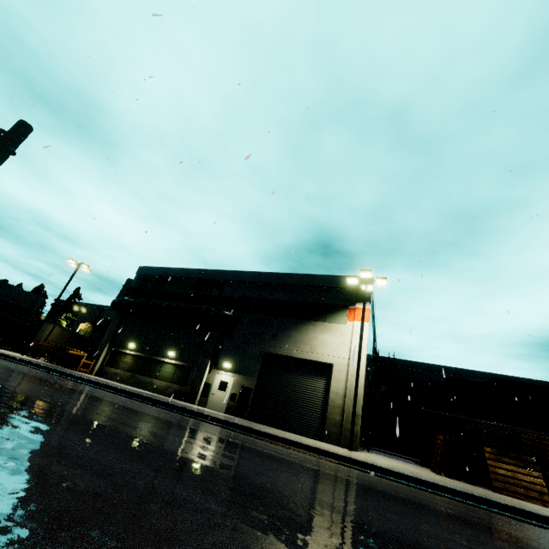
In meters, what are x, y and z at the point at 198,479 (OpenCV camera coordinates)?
(-1.04, 2.81, 3.76)

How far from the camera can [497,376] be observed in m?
32.2

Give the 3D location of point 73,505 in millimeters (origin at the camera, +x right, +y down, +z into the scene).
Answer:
(-1637, 1882, 2234)

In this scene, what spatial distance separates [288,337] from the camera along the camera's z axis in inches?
778

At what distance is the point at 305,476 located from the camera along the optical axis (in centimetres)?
595

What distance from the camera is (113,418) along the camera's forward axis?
270 inches

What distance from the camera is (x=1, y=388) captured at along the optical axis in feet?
22.5

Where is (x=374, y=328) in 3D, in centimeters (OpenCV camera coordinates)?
(949, 517, 2608)

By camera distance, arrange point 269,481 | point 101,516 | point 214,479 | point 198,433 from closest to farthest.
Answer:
point 101,516, point 214,479, point 269,481, point 198,433

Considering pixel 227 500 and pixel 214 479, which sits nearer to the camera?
pixel 227 500

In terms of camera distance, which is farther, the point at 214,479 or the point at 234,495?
the point at 214,479

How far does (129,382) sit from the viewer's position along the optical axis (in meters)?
22.2

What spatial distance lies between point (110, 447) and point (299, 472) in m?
4.16

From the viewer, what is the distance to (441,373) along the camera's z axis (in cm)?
3434

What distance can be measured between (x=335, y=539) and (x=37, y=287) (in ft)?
298

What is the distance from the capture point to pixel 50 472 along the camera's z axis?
275 centimetres

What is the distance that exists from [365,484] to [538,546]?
322 centimetres

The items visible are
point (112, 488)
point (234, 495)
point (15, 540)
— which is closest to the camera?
point (15, 540)

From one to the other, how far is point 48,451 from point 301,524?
3125 millimetres

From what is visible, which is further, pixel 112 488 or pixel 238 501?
pixel 238 501

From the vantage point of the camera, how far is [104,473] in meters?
3.10

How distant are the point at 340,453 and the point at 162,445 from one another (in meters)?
8.18

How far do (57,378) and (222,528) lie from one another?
1615cm
